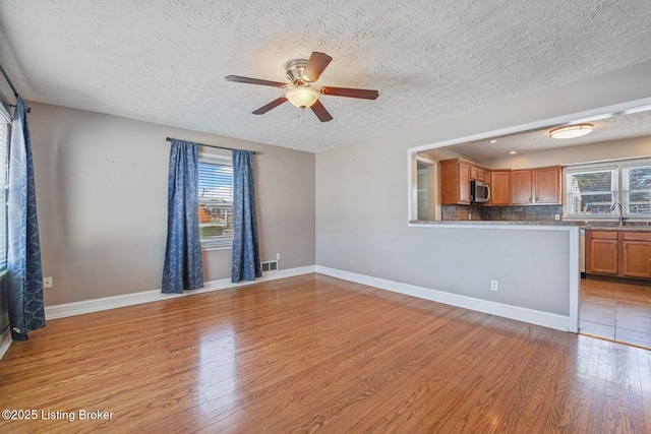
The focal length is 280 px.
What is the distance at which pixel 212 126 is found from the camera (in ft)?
13.8

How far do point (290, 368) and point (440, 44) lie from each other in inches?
110

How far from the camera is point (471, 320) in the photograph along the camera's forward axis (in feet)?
10.5

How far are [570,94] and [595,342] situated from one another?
7.85ft

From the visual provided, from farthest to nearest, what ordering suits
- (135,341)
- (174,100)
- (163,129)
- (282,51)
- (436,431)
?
(163,129) → (174,100) → (135,341) → (282,51) → (436,431)

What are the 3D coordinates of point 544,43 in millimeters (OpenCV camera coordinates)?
(1689, -1340, 2186)

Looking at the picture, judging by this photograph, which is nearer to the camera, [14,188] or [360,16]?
[360,16]

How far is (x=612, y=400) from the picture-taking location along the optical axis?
183 cm

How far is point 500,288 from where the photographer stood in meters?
3.40

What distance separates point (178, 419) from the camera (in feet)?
5.50

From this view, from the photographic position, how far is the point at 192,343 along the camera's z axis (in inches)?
106

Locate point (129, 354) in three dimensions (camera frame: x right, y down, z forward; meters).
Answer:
(-1.71, 1.20, 2.47)

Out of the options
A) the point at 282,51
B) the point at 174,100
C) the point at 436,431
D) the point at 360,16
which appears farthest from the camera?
the point at 174,100

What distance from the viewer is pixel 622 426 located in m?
1.61

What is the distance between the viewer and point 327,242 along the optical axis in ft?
18.9

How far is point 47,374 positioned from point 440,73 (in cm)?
411

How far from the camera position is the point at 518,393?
190cm

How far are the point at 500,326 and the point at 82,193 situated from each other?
514cm

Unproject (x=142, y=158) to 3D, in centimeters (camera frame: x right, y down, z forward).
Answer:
(-255, -82, 396)

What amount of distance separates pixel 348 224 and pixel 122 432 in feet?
13.7

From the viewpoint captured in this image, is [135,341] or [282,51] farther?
[135,341]

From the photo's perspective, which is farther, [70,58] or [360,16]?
[70,58]

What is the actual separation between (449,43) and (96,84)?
3.33m
